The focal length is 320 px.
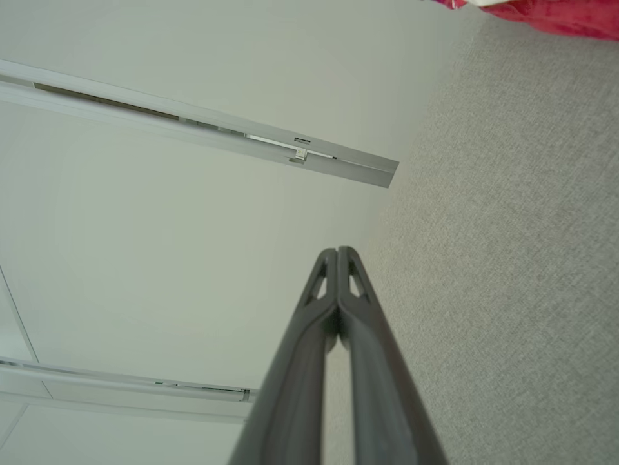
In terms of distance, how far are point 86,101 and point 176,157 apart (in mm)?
202

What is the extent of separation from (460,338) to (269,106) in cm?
59.3

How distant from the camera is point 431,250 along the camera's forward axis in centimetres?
27.5

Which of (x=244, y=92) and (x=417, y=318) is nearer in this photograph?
(x=417, y=318)

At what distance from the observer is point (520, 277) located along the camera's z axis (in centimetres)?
17.7

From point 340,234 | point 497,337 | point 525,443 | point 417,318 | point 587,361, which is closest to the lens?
point 587,361

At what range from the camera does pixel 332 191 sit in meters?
0.786

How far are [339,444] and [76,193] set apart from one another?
819 mm

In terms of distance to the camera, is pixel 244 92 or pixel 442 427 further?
pixel 244 92

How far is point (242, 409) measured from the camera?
126.8 cm

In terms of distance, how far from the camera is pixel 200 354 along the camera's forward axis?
1157 mm

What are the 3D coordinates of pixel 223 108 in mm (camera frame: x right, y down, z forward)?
(-178, -260, 673)

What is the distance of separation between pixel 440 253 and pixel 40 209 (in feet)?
3.225

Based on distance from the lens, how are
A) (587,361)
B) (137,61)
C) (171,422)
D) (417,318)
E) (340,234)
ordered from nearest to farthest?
(587,361), (417,318), (137,61), (340,234), (171,422)

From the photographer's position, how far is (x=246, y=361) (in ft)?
3.864

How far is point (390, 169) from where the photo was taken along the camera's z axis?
2.442 ft

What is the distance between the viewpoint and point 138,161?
75.2cm

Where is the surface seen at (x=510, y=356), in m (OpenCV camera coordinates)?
(0.115, 0.071, 0.173)

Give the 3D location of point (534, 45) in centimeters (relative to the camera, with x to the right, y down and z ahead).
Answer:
(15.3, -12.7, 20.1)

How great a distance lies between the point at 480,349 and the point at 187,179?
731 millimetres

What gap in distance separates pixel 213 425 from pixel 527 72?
1.488m

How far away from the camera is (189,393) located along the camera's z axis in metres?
1.278

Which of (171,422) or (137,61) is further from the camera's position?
(171,422)
